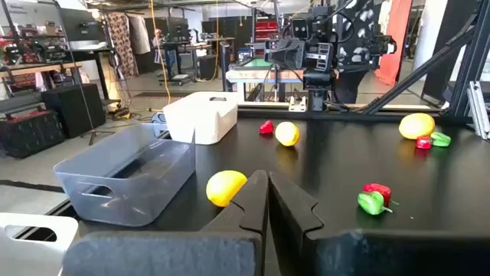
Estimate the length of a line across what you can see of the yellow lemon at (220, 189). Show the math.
True size: about 5.4 cm
Edge pixels: (211, 201), (235, 171)
Apparent size = sqrt((235 - 211)^2 + (201 - 171)^2) = 38 px
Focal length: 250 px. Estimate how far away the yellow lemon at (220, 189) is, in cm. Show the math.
Distance from the camera = focal length * true size / apparent size = 250 * 5.4 / 38 = 35.5 cm
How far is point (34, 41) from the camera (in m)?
3.130
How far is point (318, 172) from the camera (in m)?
0.439
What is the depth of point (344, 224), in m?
0.318
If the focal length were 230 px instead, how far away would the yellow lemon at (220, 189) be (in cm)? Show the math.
Distance from the camera = focal length * true size / apparent size = 230 * 5.4 / 38 = 32.7 cm
